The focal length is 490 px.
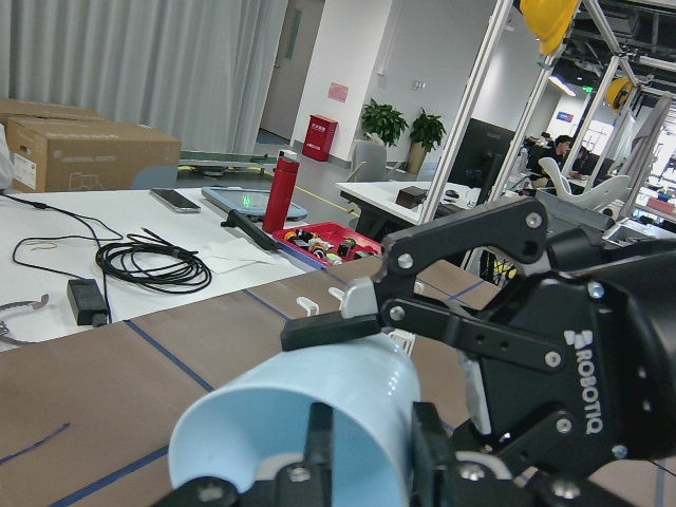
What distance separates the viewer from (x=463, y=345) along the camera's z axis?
17.6cm

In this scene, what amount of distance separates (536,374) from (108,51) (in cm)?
396.2

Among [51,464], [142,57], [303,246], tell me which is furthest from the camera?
[142,57]

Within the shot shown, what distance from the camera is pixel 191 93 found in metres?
4.076

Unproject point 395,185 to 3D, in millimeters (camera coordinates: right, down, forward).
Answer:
(291, -373, 2600)

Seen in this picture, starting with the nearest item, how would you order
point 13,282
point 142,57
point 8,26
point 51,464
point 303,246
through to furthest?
point 51,464 < point 13,282 < point 303,246 < point 8,26 < point 142,57

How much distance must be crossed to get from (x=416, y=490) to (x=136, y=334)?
0.637m

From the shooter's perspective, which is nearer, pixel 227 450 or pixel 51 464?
pixel 227 450

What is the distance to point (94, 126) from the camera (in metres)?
3.002

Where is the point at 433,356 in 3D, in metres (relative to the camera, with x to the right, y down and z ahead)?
(0.170, 0.184, 0.894)

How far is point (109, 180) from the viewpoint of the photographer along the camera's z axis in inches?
114.90

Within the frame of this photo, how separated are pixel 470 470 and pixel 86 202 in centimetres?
134.7

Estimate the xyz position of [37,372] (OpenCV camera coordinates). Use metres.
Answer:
(-0.357, 0.138, 0.576)

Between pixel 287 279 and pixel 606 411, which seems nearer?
pixel 606 411

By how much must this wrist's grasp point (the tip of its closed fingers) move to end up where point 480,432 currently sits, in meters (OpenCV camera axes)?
(0.041, 0.010, 0.028)

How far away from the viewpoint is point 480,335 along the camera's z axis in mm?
177

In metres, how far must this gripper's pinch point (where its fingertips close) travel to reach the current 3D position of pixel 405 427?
0.009

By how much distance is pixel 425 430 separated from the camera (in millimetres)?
139

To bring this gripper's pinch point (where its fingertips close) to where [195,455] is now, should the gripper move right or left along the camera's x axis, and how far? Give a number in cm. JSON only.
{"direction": "left", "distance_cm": 6.3}

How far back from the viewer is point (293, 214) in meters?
1.538

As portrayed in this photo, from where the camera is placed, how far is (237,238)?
1331 mm

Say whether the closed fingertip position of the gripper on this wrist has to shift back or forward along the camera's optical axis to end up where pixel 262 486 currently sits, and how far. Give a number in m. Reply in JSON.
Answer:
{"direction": "back", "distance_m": 0.045}

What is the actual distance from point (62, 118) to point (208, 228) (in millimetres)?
2215

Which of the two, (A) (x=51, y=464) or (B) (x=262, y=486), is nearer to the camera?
(B) (x=262, y=486)

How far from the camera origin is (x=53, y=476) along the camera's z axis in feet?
1.519

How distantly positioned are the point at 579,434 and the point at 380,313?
0.288ft

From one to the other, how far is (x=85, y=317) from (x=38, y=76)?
309.0 cm
